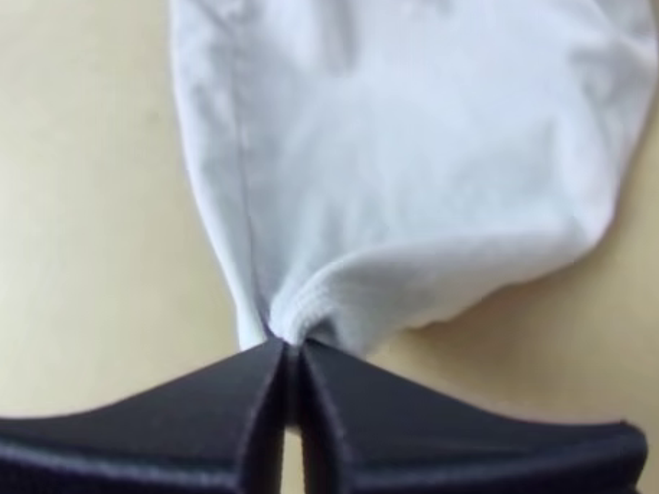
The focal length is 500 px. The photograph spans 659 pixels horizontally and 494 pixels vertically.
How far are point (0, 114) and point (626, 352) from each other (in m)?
0.373

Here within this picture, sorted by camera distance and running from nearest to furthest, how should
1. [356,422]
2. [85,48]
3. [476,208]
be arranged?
[356,422] → [476,208] → [85,48]

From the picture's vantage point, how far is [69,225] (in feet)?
0.750

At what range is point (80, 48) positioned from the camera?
0.810 feet

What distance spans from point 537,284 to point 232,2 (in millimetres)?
212

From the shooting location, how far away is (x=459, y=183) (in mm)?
218

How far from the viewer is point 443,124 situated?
22.6 centimetres

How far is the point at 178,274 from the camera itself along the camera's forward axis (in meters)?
0.225

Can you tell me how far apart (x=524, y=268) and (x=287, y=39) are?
159 mm

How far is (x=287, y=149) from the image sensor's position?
0.221 metres

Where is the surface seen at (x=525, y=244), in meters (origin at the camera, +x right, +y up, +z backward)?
(0.088, 0.001, -0.210)

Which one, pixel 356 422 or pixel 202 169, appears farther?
pixel 202 169

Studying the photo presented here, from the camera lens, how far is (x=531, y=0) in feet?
0.767

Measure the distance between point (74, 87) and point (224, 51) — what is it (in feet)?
0.302

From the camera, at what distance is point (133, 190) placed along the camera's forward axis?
0.232 m

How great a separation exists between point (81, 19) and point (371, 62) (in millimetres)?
178

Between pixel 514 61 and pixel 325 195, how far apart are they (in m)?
0.122

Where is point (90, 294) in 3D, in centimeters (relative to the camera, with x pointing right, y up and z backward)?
(-11.7, -2.5, -22.3)

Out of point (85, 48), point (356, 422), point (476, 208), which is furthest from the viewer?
point (85, 48)

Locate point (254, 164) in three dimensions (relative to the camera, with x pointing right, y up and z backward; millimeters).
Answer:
(-33, 37, -219)

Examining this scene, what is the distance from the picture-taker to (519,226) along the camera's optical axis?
0.210m

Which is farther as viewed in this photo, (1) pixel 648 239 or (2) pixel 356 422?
(1) pixel 648 239
